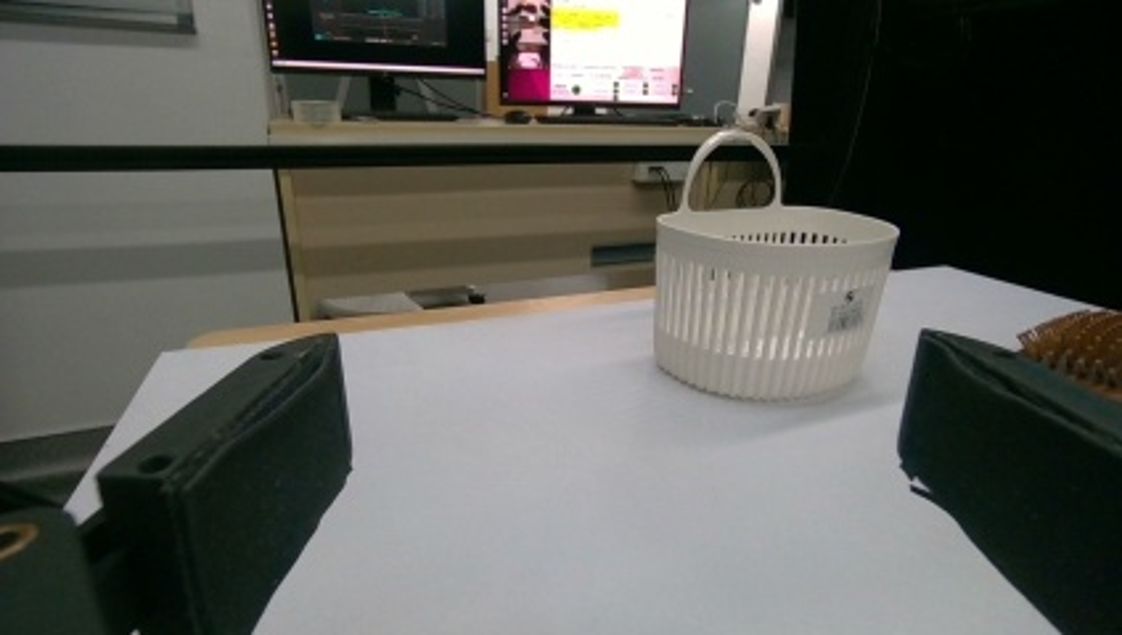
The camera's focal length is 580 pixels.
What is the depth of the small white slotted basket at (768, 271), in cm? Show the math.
Actual size ≈ 13.9 cm
Edge pixels: (657, 242), (876, 303)
Size in pixels = √((876 − 657)² + (303 − 242)²) = 227 px
Distance = focal length × actual size / size in pixels = 580 × 13.9 / 227 = 35.5 cm
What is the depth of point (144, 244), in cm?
122.1
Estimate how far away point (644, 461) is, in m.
0.30
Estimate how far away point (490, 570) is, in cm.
22.2
